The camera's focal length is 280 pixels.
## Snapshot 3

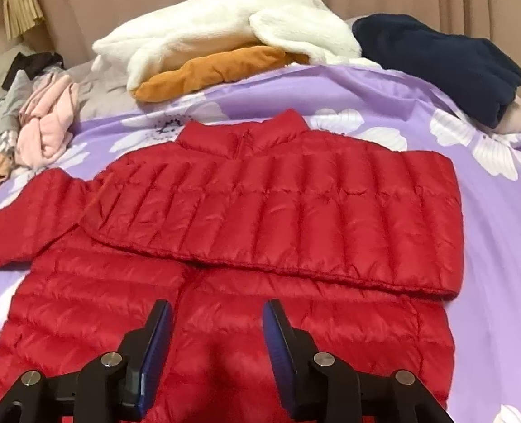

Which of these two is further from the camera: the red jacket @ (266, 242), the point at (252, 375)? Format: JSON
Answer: {"answer": "red jacket @ (266, 242)"}
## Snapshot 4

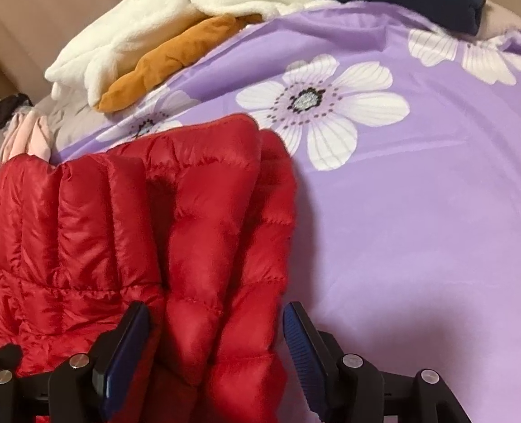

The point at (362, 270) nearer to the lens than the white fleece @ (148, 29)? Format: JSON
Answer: {"answer": true}
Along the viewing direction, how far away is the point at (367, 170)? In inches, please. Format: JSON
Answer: {"answer_in": 8.8}
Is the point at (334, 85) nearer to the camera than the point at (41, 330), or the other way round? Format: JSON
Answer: {"answer": "point at (41, 330)"}
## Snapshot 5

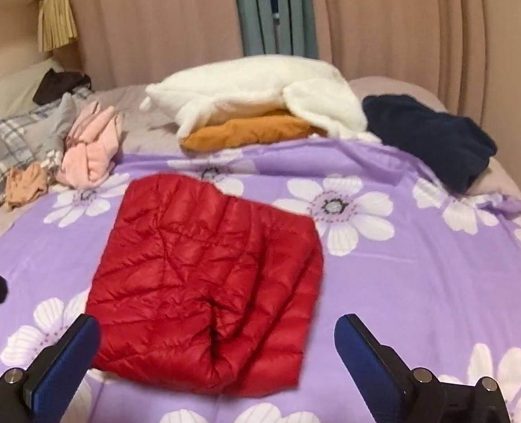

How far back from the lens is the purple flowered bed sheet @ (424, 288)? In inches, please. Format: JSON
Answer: {"answer_in": 13.5}
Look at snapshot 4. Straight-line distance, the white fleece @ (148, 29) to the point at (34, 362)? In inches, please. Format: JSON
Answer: {"answer_in": 19.7}
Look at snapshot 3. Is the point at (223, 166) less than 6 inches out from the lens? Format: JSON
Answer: {"answer": false}
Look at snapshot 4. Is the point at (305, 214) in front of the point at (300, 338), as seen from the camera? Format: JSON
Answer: {"answer": false}
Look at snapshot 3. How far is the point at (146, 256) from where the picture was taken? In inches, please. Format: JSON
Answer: {"answer_in": 9.2}
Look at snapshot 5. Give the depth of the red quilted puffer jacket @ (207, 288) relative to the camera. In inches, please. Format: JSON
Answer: {"answer_in": 9.2}
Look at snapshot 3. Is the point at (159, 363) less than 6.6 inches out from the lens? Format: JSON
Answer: {"answer": true}
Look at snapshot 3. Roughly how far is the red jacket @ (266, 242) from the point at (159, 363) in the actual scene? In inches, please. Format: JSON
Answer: {"answer_in": 5.4}
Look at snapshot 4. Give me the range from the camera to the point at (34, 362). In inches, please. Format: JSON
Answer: {"answer_in": 4.1}
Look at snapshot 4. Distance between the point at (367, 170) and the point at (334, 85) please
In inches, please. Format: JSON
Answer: {"answer_in": 6.3}
